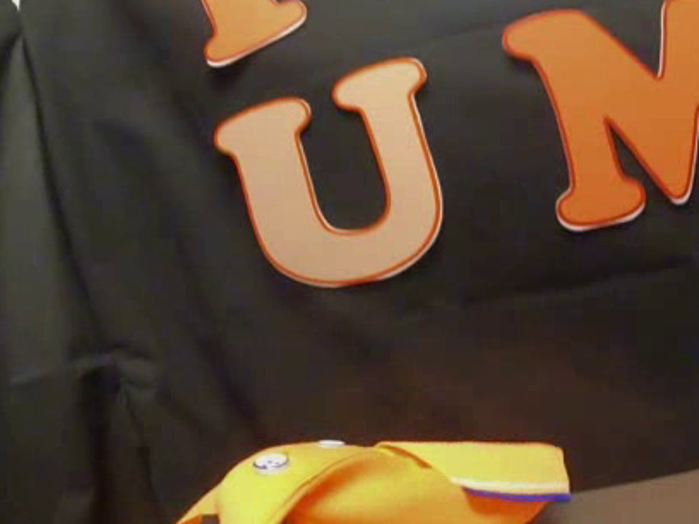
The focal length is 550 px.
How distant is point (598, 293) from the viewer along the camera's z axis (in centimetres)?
64.9

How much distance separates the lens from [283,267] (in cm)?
75.4

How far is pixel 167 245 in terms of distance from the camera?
79.5cm

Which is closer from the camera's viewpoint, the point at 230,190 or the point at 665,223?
the point at 665,223

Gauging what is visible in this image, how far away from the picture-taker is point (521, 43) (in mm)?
646

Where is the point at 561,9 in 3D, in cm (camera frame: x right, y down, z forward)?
(30.4, -38.4, 62.9)

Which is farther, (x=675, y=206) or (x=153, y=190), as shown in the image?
(x=153, y=190)

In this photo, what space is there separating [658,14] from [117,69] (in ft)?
2.686

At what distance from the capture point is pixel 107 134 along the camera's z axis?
0.758 metres

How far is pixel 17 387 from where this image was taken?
1.950ft

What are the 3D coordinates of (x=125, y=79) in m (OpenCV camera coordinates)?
(-0.334, -0.331, 0.764)

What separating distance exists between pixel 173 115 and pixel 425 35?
390 mm

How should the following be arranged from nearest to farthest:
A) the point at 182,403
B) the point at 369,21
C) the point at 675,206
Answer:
1. the point at 675,206
2. the point at 369,21
3. the point at 182,403

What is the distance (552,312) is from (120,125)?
0.680 meters

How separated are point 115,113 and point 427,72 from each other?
0.464 m

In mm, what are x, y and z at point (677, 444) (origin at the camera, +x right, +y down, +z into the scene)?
(473, 276, 624)

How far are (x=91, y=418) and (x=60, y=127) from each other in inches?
20.22

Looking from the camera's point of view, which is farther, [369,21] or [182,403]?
[182,403]

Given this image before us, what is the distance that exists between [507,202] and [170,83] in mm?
528

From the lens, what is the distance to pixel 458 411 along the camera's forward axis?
716 millimetres

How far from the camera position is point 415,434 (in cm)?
74.0

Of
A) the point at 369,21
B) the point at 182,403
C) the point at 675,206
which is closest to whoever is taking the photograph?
the point at 675,206

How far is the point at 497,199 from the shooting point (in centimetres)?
67.1
